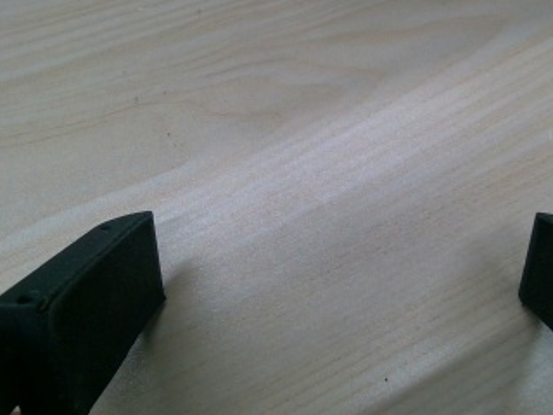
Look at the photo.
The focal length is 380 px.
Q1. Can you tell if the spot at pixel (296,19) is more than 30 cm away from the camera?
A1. no

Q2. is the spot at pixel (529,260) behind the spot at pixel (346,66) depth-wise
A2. no

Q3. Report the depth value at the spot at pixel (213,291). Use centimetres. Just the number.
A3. 10.3

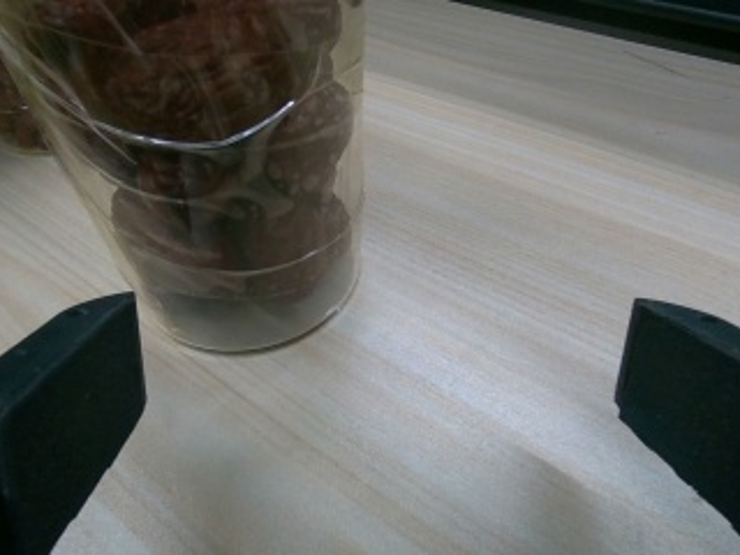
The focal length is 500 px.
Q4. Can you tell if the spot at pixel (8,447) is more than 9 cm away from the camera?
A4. no

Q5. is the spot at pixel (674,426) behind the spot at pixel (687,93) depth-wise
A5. no

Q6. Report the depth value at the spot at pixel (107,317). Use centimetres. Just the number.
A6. 7.1

